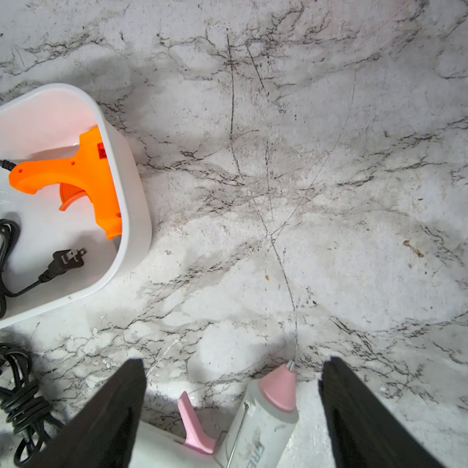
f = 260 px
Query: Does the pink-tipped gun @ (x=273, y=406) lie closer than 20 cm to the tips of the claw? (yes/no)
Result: Yes
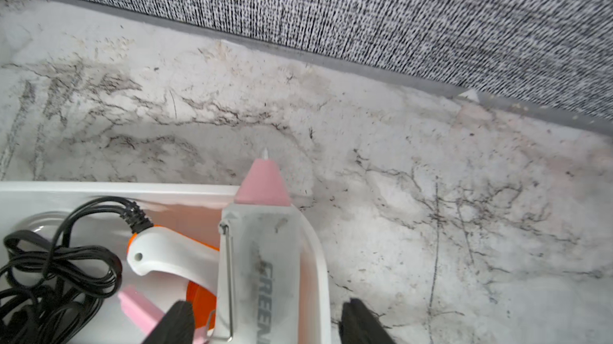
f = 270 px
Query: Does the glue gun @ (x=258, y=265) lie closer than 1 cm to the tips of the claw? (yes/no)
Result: No
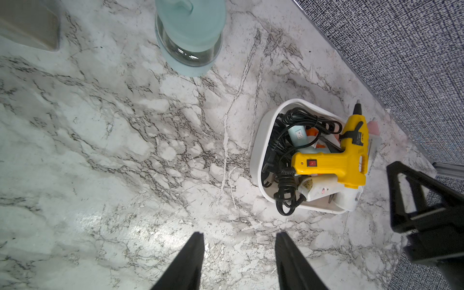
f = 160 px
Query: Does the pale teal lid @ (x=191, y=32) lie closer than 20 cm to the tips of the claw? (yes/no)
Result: Yes
